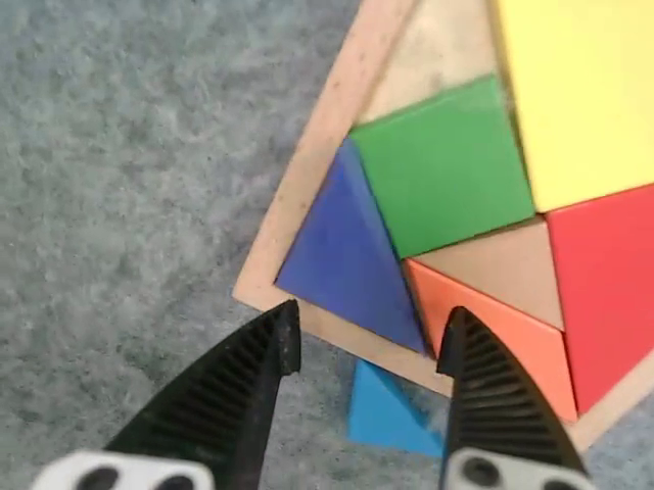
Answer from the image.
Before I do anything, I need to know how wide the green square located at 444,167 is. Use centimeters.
3.7cm

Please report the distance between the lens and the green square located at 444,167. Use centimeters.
11.7cm

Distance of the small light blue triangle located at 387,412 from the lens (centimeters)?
15.7cm

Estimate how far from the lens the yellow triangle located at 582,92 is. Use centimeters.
10.7cm

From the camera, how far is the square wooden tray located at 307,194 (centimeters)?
12.4cm

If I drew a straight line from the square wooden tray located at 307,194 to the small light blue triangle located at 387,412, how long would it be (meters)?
0.082m

